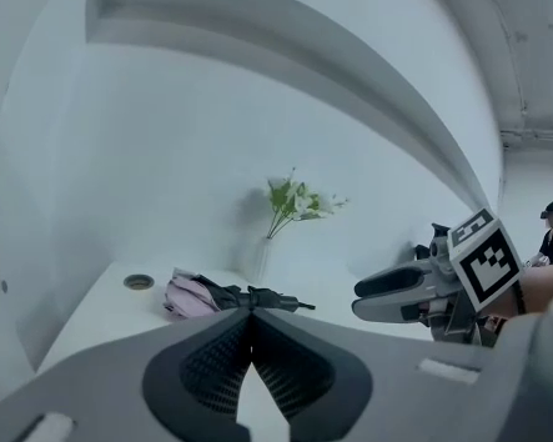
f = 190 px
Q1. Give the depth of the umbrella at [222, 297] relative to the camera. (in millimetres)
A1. ~299 millimetres

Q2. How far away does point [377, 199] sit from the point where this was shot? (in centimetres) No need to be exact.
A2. ~74 centimetres

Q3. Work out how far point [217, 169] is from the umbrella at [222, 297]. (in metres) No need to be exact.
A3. ~0.31 metres

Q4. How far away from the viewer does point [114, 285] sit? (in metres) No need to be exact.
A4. ~0.29 metres

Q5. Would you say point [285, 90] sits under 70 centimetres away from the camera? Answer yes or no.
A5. yes

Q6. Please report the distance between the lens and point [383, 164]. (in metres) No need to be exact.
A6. ~0.73 metres

